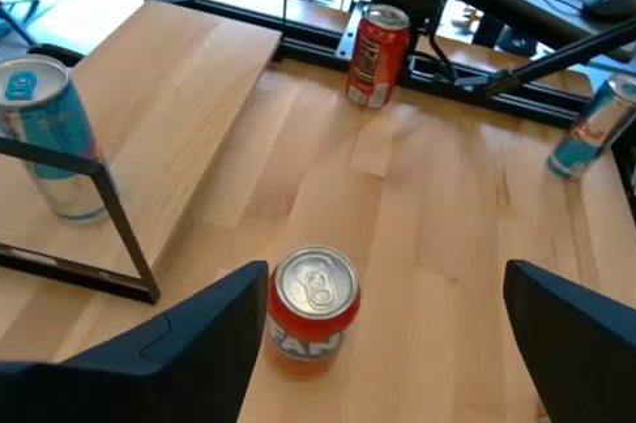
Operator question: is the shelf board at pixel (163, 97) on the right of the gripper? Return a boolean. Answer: false
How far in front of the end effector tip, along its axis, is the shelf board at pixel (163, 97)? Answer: 15.2 inches
